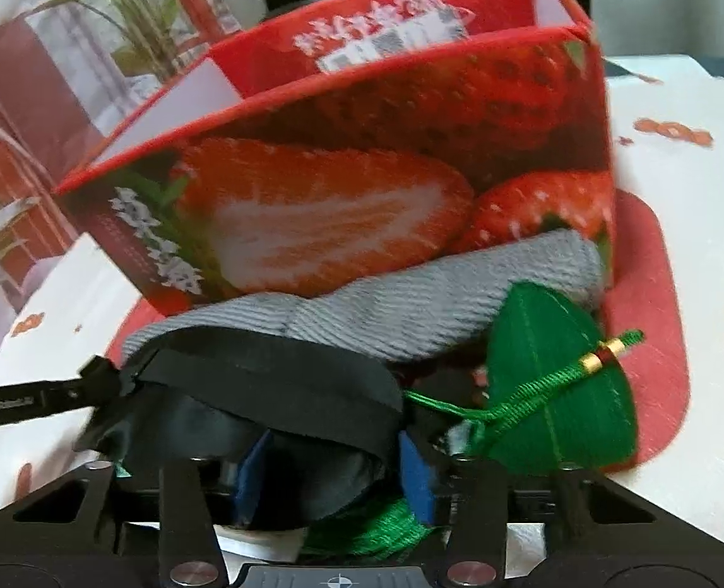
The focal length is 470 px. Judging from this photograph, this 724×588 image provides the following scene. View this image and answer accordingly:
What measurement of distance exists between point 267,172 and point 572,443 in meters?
0.165

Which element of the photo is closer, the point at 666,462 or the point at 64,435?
the point at 666,462

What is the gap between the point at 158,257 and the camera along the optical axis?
0.898ft

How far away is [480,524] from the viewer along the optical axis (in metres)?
0.072

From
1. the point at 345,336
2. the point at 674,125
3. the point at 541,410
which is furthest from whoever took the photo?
the point at 674,125

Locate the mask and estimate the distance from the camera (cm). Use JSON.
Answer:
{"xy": [262, 376], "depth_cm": 17.6}

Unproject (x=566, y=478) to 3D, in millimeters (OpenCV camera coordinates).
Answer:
(44, 38, 87)

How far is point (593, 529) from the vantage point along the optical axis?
0.067 metres

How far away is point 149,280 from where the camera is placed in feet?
0.979

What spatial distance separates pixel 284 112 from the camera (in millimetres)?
178

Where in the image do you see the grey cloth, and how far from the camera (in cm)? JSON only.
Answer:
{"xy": [420, 301], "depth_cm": 20.4}

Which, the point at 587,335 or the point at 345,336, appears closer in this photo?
the point at 587,335

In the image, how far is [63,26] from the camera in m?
0.483

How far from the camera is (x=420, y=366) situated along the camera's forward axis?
20.1 centimetres

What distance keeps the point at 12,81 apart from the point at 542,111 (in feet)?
2.011

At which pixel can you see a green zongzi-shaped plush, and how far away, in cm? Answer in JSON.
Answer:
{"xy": [558, 383], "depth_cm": 13.5}

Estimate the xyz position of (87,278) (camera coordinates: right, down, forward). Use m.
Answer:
(-0.295, -0.021, 0.448)

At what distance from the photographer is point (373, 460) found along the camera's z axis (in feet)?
0.486

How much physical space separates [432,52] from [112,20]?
660 mm

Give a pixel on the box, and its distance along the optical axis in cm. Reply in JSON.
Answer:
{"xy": [356, 168], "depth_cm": 19.2}

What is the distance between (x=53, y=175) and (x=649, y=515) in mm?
664
